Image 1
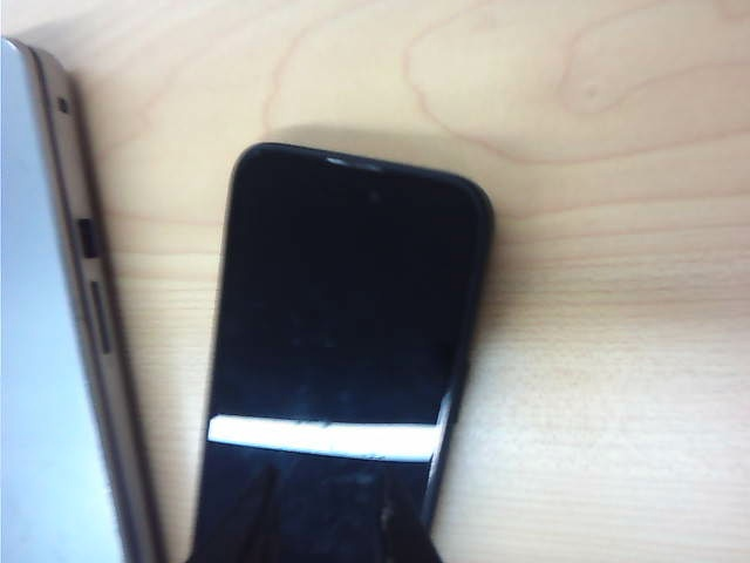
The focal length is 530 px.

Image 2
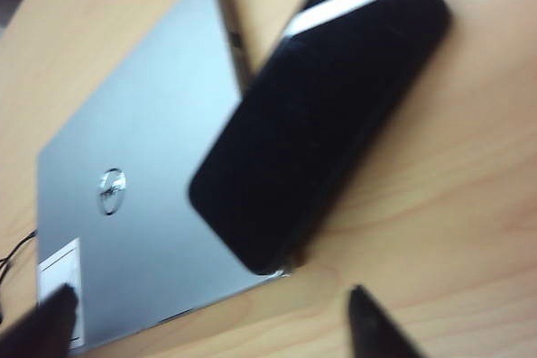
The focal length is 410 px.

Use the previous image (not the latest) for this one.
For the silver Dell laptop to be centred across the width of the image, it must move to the right.
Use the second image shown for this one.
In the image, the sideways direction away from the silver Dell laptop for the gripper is right.
